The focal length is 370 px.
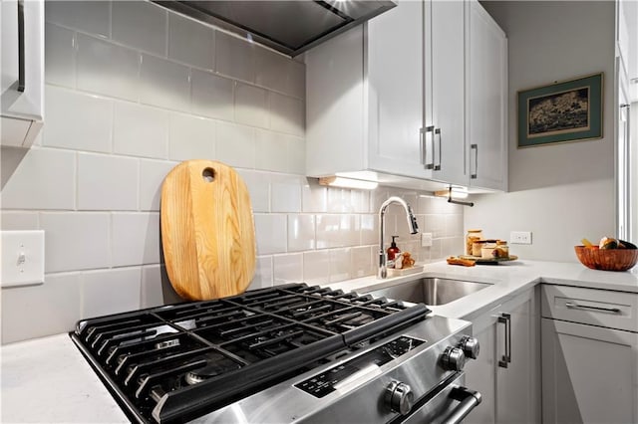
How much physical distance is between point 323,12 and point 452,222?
1772mm

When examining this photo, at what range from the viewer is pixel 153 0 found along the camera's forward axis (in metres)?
1.06

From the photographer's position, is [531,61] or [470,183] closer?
[470,183]

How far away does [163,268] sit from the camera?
1.08m

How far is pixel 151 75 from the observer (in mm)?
1072

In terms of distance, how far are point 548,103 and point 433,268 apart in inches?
53.6

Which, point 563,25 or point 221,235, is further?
point 563,25

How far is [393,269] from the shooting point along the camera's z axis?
5.67ft

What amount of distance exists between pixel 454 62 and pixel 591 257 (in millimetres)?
1284

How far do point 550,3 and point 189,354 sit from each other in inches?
114

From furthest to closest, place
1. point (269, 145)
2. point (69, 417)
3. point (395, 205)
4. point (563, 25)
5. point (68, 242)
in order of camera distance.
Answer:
1. point (563, 25)
2. point (395, 205)
3. point (269, 145)
4. point (68, 242)
5. point (69, 417)

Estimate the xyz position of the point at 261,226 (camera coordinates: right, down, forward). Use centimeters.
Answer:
(-20, 5, 133)

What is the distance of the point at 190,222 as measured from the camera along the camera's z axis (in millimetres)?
1088

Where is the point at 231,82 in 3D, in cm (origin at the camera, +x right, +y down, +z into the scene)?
(-30, -44, 126)

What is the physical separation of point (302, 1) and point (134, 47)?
1.64 feet

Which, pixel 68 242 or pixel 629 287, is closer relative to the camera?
pixel 68 242

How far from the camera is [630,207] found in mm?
2965

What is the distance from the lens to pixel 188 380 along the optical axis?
23.8 inches

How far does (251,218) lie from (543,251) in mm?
2060

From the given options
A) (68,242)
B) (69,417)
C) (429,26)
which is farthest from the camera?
(429,26)

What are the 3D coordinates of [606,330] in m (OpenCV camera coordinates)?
(1.28, 0.53, 1.66)

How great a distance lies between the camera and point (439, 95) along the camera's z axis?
1684mm

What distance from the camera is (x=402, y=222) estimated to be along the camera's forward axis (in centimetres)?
200
